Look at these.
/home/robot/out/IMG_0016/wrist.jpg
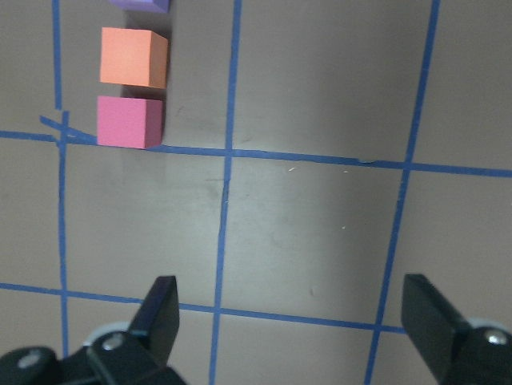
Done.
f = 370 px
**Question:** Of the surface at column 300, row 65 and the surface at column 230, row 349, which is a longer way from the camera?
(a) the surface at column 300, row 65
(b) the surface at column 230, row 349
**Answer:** (b)

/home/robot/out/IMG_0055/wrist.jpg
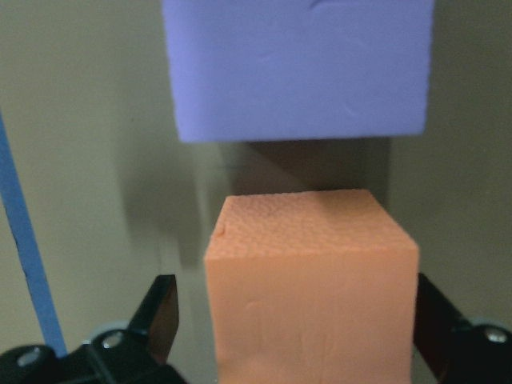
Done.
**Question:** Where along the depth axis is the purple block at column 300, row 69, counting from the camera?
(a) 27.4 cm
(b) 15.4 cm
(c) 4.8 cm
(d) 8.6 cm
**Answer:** (d)

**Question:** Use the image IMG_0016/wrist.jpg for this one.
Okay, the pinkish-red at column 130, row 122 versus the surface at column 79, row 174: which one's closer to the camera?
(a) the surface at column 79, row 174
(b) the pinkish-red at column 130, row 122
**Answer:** (b)

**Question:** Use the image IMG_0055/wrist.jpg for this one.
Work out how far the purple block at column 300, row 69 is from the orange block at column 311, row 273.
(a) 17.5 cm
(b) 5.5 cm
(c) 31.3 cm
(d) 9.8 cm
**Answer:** (b)

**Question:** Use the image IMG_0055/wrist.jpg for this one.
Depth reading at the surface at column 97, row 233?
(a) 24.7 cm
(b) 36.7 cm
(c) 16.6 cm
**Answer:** (c)

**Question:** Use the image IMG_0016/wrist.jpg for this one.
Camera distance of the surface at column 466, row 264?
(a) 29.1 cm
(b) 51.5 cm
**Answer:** (b)

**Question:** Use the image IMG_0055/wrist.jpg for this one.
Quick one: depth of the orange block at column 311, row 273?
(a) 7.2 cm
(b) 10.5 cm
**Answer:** (b)

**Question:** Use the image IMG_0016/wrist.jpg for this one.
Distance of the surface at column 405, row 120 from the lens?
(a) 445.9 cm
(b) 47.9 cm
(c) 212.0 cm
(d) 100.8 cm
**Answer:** (b)

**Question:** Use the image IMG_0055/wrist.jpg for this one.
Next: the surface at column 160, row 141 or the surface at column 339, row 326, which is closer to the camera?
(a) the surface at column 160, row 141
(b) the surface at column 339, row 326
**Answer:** (b)

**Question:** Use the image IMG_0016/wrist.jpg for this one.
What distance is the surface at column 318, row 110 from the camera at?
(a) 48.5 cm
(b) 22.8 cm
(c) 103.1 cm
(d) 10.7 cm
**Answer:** (a)

